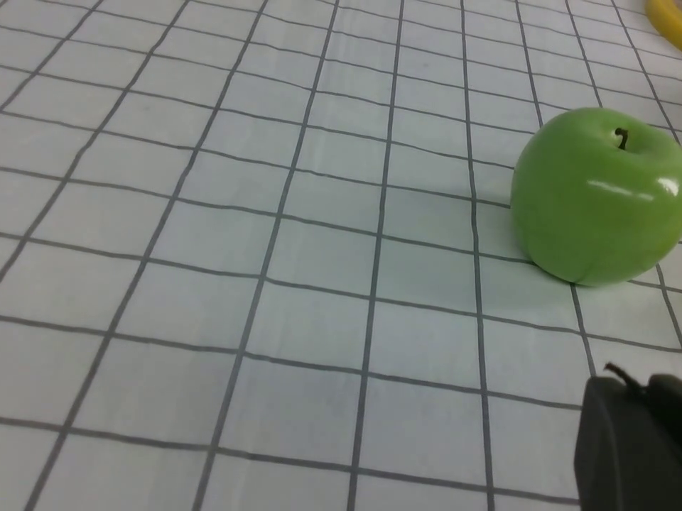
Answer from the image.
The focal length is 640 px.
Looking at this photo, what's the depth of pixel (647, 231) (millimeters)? 268 millimeters, roughly.
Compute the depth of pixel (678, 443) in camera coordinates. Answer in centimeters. Around 9.1 centimeters.
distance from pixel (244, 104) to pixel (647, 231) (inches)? Roughly 8.8 inches.
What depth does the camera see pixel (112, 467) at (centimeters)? It's 20.9 centimeters away.
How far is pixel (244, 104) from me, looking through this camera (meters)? Roughly 0.369 meters.
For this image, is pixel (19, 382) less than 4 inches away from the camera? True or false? False.
